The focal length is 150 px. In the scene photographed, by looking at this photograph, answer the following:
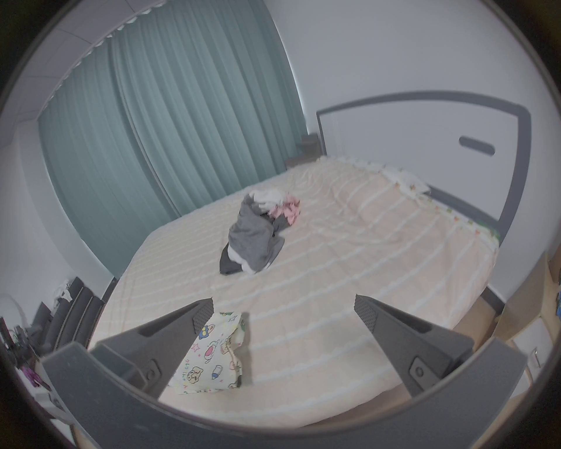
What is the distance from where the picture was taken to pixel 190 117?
1122 millimetres

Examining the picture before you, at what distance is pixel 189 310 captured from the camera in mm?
66

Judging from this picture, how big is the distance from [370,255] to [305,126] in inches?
64.37

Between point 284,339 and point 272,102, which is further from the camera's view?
point 272,102

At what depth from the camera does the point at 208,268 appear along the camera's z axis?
592 millimetres

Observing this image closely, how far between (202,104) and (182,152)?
508 millimetres

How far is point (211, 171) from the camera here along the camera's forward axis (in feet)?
4.66

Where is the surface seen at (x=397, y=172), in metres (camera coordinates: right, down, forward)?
(0.535, -0.241, 0.566)

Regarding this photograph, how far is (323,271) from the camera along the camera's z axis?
42.8cm

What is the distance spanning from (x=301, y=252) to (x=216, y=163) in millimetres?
1366

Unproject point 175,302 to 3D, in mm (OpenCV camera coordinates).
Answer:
(-407, 301, 474)

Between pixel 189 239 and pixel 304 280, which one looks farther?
pixel 189 239

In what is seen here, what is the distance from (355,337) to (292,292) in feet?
0.66

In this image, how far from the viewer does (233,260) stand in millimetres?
547

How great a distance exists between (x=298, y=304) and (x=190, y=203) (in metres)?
1.59

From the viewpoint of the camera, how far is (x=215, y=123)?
1230mm

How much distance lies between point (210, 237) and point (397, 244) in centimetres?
86.6

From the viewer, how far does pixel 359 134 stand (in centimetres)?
84.9

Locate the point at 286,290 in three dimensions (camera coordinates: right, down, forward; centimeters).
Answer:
(1.8, 18.9, 41.4)

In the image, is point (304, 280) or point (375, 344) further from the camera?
point (304, 280)

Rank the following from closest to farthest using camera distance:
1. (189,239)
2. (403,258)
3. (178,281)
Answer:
(403,258), (178,281), (189,239)

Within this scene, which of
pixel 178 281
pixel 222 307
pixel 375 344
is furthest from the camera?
pixel 178 281

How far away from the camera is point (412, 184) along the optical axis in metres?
0.54
